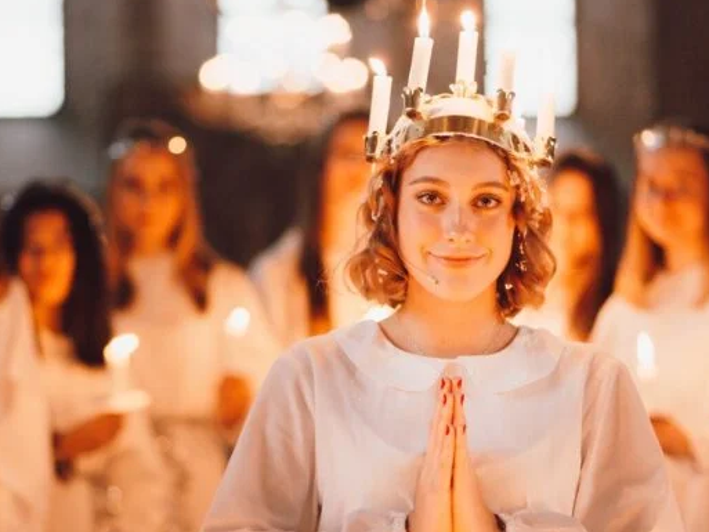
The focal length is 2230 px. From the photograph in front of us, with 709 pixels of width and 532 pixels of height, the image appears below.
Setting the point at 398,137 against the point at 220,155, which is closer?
the point at 398,137

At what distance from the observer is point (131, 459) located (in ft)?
25.4

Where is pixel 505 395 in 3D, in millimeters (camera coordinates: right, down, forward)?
(270, 233, 3991)

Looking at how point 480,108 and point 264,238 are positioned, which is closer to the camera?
point 480,108

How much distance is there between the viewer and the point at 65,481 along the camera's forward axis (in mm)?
7556

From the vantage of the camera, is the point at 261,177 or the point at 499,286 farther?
the point at 261,177

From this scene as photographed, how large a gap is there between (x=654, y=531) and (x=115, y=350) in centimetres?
308

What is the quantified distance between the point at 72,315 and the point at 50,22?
11075 mm

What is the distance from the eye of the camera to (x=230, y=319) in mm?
7941

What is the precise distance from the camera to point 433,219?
3.98 metres

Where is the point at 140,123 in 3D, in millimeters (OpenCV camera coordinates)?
(-800, -532, 8334)

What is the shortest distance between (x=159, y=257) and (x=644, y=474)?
436 centimetres

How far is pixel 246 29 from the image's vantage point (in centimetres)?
1686

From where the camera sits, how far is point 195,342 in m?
8.08

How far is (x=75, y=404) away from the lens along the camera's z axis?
7457 mm

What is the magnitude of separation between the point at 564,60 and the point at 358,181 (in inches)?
408

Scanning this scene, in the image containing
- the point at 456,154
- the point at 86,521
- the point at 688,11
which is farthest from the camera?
the point at 688,11

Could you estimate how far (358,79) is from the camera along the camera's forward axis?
15.3 metres

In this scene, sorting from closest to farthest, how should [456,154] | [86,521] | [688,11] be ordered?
[456,154]
[86,521]
[688,11]

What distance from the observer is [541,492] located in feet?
12.9

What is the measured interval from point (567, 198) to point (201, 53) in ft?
34.5

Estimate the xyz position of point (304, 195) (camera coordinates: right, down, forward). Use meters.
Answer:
(-0.18, -0.26, 8.16)

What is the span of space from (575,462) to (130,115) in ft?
45.4
